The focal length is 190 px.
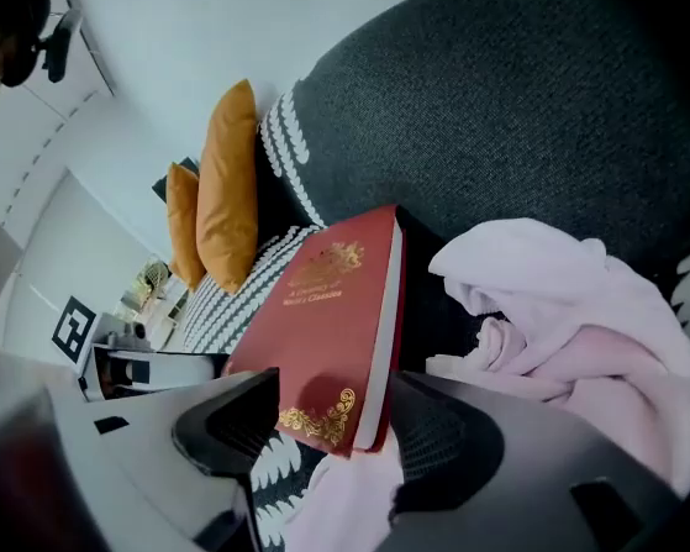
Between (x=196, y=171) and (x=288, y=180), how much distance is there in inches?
56.81

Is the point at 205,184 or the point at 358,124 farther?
the point at 205,184

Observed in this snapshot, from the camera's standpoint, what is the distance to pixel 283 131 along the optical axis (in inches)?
11.36

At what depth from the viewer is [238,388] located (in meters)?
0.060

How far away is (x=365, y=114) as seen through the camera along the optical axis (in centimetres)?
17.7

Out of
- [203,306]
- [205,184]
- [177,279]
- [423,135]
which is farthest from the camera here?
[177,279]

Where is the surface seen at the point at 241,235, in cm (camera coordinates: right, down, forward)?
(-25.2, -10.2, 41.5)

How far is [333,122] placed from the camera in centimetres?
21.1

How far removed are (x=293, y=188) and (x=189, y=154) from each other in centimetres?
152.7

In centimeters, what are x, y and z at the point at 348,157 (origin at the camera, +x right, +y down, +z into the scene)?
(0.7, -16.1, 23.2)

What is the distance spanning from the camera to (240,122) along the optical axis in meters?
0.311

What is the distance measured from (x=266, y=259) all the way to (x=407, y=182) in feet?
1.347

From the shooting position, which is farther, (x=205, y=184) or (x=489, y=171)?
(x=205, y=184)

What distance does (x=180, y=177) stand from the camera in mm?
508

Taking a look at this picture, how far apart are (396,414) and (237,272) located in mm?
463

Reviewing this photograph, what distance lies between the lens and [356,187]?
0.841ft

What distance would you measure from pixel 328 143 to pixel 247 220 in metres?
0.284

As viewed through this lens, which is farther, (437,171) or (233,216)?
(233,216)

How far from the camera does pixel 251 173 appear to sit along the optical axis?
384mm

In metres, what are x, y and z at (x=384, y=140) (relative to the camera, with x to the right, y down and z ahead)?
(0.046, -0.151, 0.183)

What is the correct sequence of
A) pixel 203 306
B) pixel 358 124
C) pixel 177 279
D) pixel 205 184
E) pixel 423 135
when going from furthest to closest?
pixel 177 279 → pixel 203 306 → pixel 205 184 → pixel 358 124 → pixel 423 135

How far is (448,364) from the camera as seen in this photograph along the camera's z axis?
147 millimetres

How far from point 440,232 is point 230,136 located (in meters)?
0.451
